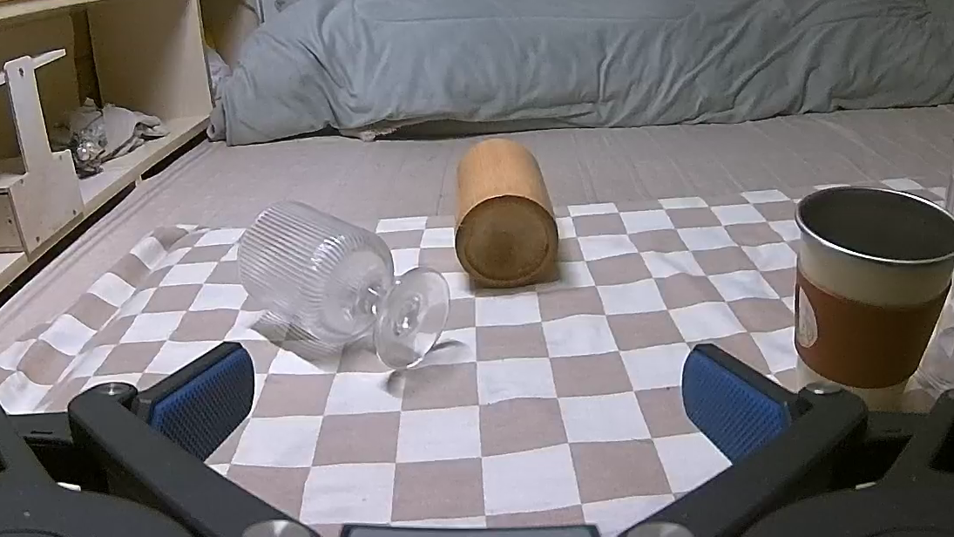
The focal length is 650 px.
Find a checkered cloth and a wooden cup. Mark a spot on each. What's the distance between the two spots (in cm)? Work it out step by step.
Checkered cloth: pixel (544, 412), depth ≈ 31.0 cm
Wooden cup: pixel (505, 227), depth ≈ 42.5 cm
Gap in the image plane ≈ 8.8 cm
Depth gap = 42.5 - 31.0 = 11.5 cm
Straight-line distance = √(gap in the image plane² + depth gap²) = √(8.8² + 11.5²) = 14.5 cm
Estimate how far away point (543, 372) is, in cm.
34.2
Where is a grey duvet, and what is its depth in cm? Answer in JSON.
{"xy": [549, 23], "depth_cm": 110.3}
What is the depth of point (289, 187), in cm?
86.3
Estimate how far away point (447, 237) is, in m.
0.516
